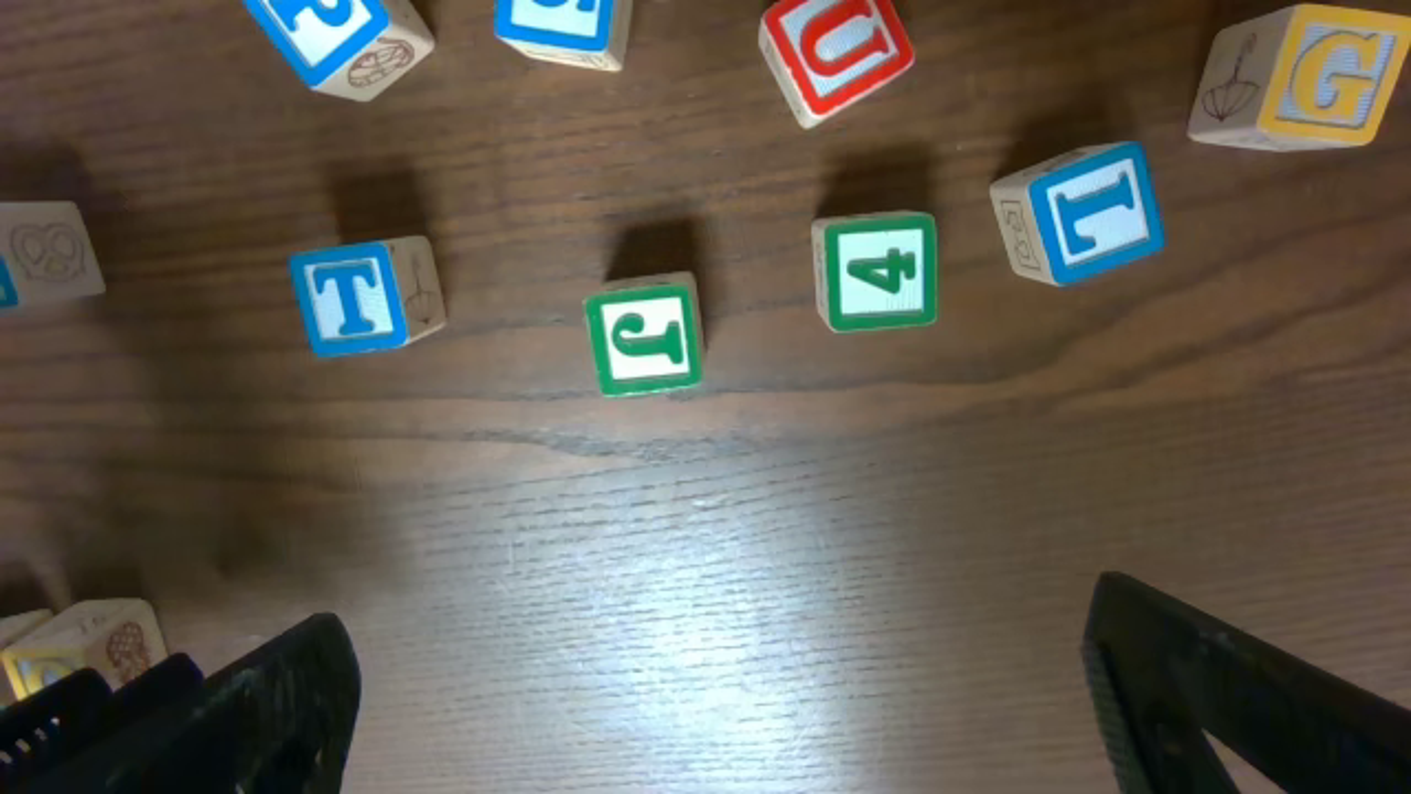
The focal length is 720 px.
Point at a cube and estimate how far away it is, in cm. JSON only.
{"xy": [1074, 206], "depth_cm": 18.9}
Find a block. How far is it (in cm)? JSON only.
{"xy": [1306, 65], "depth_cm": 17.8}
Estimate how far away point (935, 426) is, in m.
0.239
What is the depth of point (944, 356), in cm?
23.2
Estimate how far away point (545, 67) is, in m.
0.214
